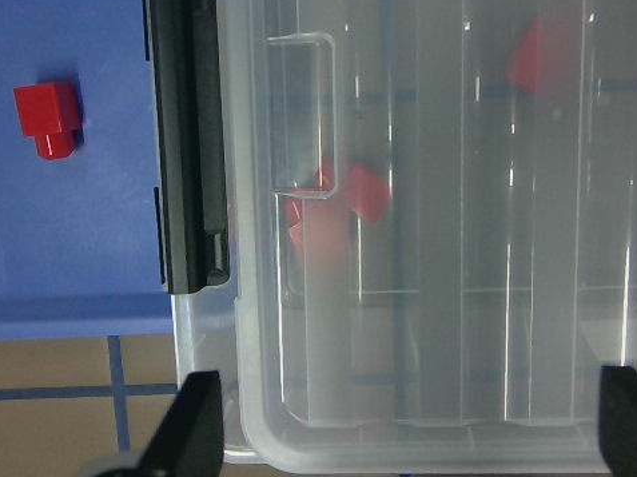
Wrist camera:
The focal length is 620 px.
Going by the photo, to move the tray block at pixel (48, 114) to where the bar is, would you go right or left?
right
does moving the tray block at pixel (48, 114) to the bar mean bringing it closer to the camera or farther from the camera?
closer
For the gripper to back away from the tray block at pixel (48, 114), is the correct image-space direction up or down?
down
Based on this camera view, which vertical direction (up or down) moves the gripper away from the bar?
down
